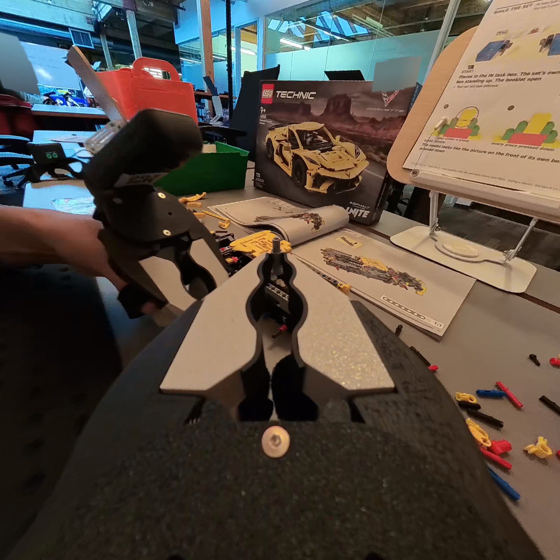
What's the camera's distance to the point at <332, 420>, in centimeters?
About 5.6 cm
Note to self: check how much farther the point at <507, 84> is from the camera than the point at <111, 218>. (Unit: centimeters)
About 15.3 cm
distance camera the point at <239, 282>
(Unit: centimeters)
About 10.6 cm
So is the point at <136, 249> further from the camera than 38 cm, would you say?
No
At what distance from the camera does the point at <20, 212> appear, in centimeters?
About 21.6 cm
What's the camera depth reading for the point at <176, 76>, in centimeters?
About 95.2 cm
Estimate how far the point at <111, 218> lies from the point at <136, 249> in the physical scene. (Unit: centimeters)
About 2.8 cm
